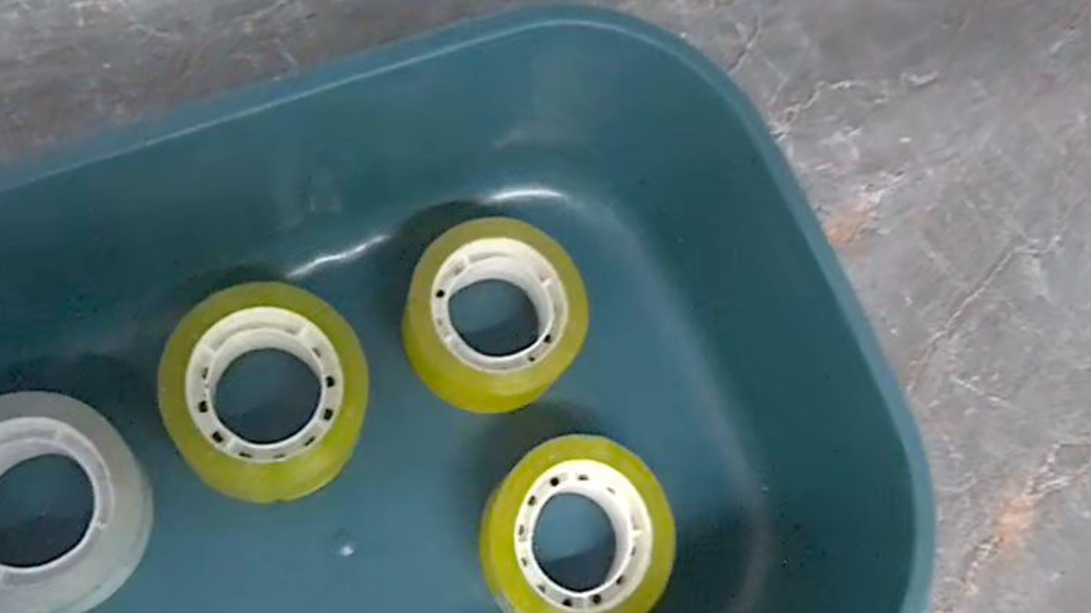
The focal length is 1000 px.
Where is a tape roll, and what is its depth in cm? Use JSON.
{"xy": [256, 318], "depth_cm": 24.4}
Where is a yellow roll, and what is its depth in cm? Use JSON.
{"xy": [493, 250], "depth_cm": 26.5}
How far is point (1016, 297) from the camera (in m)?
0.332
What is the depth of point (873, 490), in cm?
23.8
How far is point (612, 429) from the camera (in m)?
0.278
